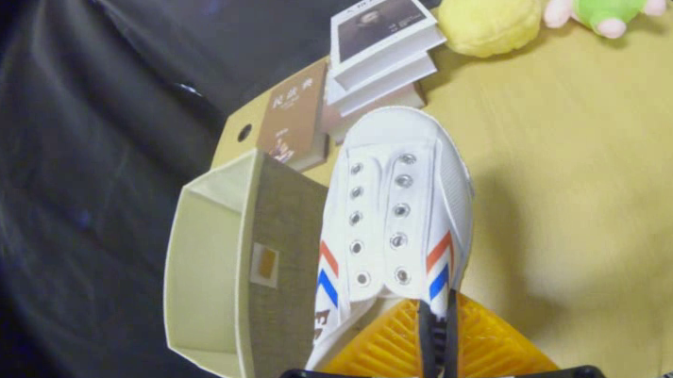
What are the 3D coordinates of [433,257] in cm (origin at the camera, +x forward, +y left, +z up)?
(13.4, -4.3, -3.7)

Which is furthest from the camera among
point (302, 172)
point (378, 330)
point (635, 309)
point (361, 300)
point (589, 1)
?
point (302, 172)

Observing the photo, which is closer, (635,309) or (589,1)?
(635,309)

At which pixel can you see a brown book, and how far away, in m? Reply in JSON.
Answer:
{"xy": [293, 114], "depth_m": 0.580}

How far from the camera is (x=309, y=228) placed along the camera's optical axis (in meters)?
0.36

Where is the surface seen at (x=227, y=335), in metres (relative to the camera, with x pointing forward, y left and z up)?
(0.408, 0.190, -0.249)

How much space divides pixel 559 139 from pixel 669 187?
0.493 ft

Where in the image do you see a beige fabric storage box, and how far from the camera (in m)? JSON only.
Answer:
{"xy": [237, 270], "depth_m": 0.261}

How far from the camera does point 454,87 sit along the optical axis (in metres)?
0.42

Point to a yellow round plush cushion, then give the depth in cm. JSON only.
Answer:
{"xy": [489, 18], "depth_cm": 32.8}

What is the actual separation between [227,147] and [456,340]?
0.81m

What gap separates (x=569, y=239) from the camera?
0.24m

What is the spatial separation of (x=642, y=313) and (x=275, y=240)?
0.37 m

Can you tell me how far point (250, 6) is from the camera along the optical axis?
70.3cm

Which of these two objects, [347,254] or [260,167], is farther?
[260,167]

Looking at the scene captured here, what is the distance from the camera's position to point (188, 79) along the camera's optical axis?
36.42 inches

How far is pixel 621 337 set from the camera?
0.16 metres

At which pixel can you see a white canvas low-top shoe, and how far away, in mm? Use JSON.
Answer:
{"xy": [402, 204], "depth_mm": 151}

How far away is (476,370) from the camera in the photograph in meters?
0.08

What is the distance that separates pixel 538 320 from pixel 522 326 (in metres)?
0.02

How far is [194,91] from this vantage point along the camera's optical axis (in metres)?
0.97
